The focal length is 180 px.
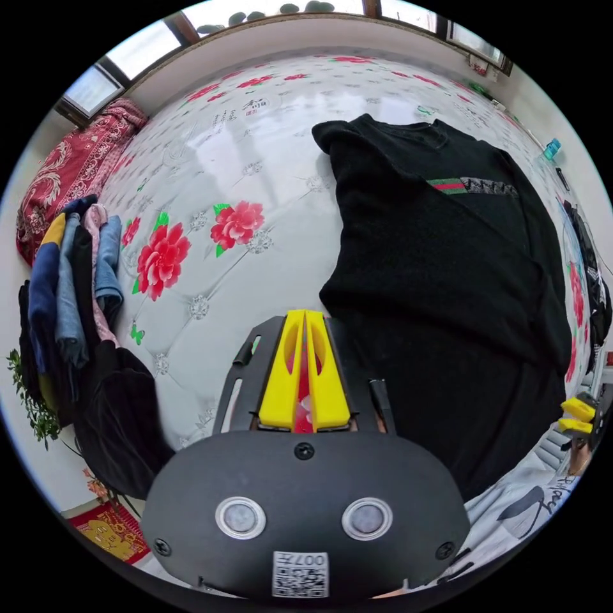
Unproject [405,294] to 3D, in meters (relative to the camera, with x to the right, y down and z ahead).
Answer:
(0.094, -0.018, 0.158)

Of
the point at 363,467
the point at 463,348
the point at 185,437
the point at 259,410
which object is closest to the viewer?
the point at 363,467

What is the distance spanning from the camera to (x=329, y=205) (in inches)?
7.43

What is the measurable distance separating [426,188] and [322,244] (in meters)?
0.16

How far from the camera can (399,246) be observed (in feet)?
0.54

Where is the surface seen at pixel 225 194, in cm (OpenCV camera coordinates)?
(-12.1, -17.1, 21.2)

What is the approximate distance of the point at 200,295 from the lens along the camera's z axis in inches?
7.94

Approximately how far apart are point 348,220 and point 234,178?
0.19 meters

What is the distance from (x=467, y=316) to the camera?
0.15 m

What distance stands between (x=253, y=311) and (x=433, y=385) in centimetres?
20.5

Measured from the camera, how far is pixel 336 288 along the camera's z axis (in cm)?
16.7

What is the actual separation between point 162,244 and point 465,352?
17.36 inches

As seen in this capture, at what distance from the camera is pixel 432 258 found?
159 mm

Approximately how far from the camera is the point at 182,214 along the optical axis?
22.1 cm

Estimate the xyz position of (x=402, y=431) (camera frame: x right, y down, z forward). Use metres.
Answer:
(0.098, 0.123, 0.147)

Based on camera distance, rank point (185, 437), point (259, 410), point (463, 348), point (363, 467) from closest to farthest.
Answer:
point (363, 467)
point (259, 410)
point (463, 348)
point (185, 437)

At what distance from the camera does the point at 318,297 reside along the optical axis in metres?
0.18

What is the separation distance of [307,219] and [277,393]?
18.4 cm

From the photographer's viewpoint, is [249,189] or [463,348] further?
[249,189]

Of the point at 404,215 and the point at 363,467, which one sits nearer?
the point at 363,467

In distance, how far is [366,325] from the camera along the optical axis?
0.16m

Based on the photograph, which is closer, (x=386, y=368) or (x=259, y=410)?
(x=259, y=410)
